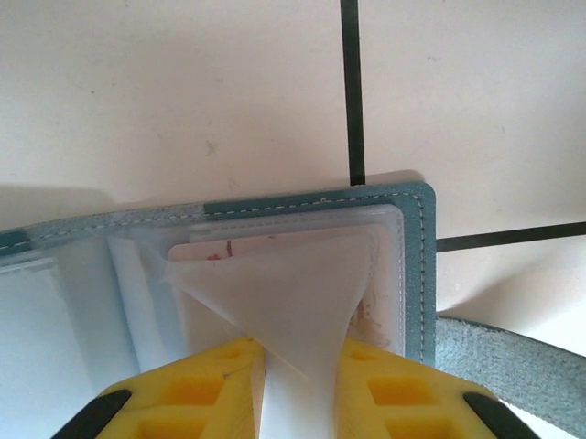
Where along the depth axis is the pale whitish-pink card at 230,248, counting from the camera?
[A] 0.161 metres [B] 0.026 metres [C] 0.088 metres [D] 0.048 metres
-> C
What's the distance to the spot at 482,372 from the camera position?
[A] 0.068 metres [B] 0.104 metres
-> B
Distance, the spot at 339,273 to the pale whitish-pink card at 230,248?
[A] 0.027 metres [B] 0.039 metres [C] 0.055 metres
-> A
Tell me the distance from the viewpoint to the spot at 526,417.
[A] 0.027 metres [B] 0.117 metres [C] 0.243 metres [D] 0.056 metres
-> B
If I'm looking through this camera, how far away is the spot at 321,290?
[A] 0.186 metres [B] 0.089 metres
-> B
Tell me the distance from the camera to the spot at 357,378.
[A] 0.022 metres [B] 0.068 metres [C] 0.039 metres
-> B
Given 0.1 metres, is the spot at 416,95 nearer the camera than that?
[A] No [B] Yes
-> B
